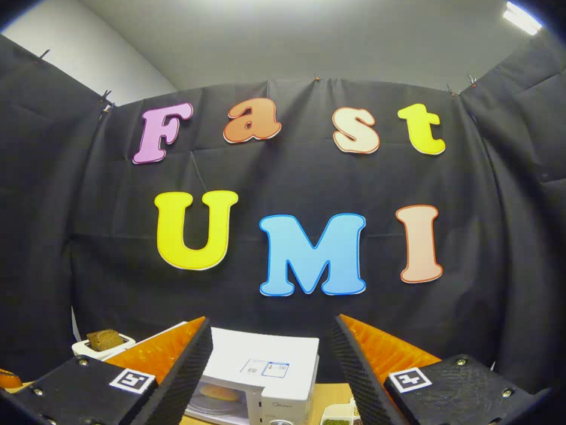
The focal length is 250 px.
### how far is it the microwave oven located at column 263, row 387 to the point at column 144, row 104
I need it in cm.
120.1 cm.

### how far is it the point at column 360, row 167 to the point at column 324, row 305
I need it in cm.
48.5 cm.

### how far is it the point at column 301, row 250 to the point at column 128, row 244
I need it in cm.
60.8 cm.

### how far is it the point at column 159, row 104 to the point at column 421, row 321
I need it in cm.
134.4 cm.

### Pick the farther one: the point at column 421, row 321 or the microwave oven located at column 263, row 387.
The point at column 421, row 321.

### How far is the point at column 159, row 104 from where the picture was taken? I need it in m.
0.834 m.

